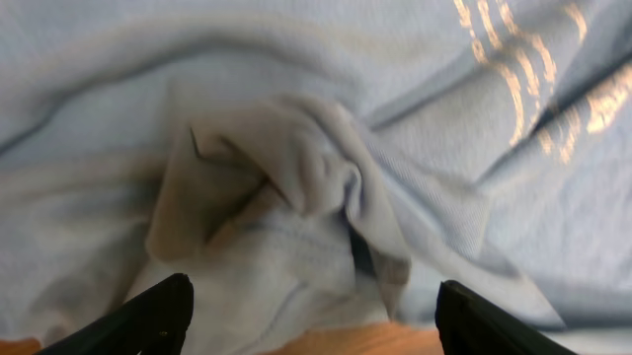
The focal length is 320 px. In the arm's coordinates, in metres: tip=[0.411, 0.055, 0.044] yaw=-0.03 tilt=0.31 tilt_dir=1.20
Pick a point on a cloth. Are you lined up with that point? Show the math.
Cloth: pixel (400, 78)
Spot straight below the gripper: (304, 244)
Offset right in the picture ≈ 0.042 m
Offset up in the picture ≈ 0.069 m
Picture right, in the arm's axes = (cos(yaw), sin(yaw)) = (cos(-0.03), sin(-0.03)) = (1.000, -0.030)
Picture up, in the arm's axes = (-sin(yaw), cos(yaw)) = (0.030, 1.000)
Move = offset right * picture right + offset up * picture up = 0.042 * (1.000, -0.030) + 0.069 * (0.030, 1.000) = (0.044, 0.068) m
Target = tip + move = (0.411, 0.055) + (0.044, 0.068) = (0.455, 0.123) m
Distance to move = sqrt(0.044^2 + 0.068^2) = 0.081 m
Lined up (within 0.02 m)? 0.081 >= 0.02, so no
